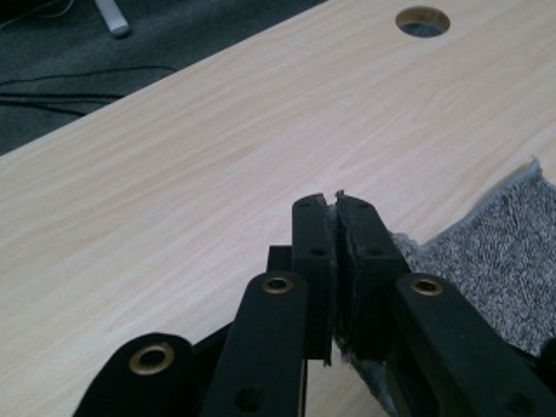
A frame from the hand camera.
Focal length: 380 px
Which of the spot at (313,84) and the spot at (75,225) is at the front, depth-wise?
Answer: The spot at (75,225)
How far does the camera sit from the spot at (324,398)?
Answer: 19.2 centimetres
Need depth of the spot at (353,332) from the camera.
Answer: 8.0 centimetres
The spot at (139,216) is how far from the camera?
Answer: 26.2 centimetres
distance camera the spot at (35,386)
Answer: 21.1 centimetres
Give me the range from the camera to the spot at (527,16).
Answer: 33.6 centimetres
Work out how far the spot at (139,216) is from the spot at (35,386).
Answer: 11.1 centimetres
